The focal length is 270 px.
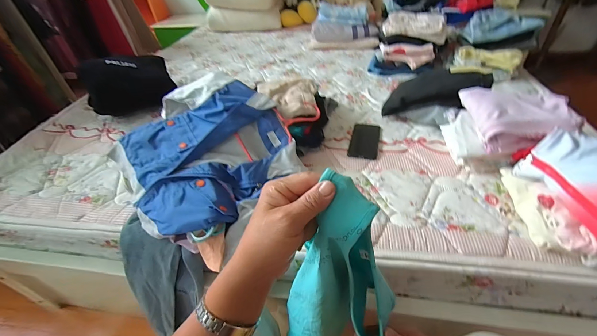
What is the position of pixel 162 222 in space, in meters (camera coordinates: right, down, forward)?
(-0.249, 0.100, 0.496)

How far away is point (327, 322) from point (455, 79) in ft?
2.445

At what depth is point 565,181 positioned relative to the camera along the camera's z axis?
49.2cm

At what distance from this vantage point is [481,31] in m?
0.971

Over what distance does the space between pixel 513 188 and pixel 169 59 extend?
4.553 ft

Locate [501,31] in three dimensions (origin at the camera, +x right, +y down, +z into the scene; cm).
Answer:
(74.4, -50.2, 99.0)

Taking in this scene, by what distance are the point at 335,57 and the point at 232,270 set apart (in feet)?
4.029

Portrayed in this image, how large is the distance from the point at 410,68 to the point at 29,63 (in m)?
1.405

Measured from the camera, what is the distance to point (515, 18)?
1002 mm

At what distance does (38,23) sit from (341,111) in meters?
1.232

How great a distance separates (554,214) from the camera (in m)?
0.507

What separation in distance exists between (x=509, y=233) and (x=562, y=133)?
0.217 meters

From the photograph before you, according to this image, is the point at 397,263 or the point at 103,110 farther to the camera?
the point at 103,110

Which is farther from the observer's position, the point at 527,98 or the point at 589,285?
the point at 527,98

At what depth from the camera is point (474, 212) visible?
1.864 ft

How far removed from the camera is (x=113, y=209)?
60.6 centimetres

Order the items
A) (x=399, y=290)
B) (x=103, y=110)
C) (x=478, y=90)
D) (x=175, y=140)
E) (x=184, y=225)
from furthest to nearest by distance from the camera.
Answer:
(x=103, y=110) → (x=478, y=90) → (x=175, y=140) → (x=399, y=290) → (x=184, y=225)

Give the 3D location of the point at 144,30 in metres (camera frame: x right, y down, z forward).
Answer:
(-0.797, -0.712, 1.393)

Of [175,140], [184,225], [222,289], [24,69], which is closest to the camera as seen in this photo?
[222,289]

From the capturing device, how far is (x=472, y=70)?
0.785 meters

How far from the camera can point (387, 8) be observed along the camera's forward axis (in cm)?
126.0

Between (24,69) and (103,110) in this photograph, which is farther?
(24,69)

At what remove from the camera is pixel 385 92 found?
984 millimetres
